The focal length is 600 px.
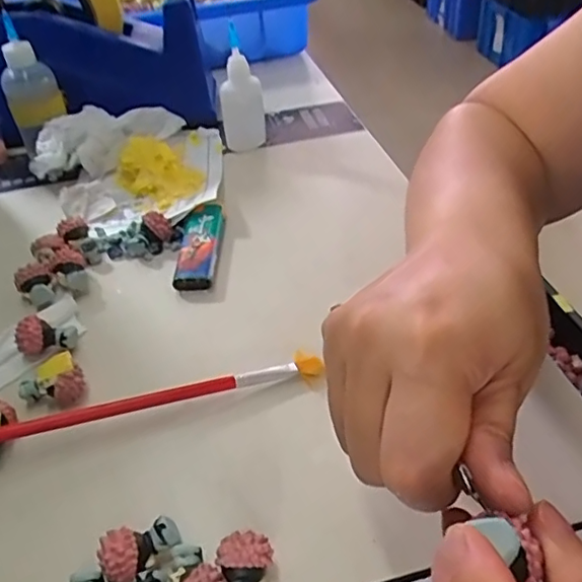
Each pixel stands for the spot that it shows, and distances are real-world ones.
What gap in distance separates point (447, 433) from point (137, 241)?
26.1 centimetres

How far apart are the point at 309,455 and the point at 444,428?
0.371 ft

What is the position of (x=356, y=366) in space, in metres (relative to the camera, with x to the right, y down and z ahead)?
(0.020, 0.023, 0.182)

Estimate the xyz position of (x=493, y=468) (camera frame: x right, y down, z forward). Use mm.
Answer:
(51, 45, 153)

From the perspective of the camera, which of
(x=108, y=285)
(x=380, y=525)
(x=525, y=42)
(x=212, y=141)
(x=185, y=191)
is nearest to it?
(x=380, y=525)

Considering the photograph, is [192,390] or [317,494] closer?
[317,494]

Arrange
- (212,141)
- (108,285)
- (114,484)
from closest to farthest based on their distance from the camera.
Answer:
(114,484), (108,285), (212,141)

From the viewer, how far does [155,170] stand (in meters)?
0.43

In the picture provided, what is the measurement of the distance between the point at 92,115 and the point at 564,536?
1.423 feet

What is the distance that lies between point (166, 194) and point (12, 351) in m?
0.16

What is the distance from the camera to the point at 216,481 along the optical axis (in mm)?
255

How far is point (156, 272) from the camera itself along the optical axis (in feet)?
1.20

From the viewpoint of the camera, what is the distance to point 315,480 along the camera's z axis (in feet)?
0.82

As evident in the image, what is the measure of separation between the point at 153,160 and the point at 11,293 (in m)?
0.18

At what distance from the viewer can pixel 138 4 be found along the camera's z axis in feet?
1.94

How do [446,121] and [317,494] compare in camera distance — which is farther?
[446,121]

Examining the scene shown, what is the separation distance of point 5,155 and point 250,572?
1.346 feet

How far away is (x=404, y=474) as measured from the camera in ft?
0.51

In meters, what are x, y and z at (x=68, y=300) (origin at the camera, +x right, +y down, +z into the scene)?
(-0.124, 0.005, 0.335)

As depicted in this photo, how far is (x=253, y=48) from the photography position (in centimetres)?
59.7

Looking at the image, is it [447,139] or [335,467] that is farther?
[447,139]

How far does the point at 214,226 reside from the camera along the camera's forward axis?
15.03 inches

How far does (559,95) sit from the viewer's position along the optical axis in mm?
322
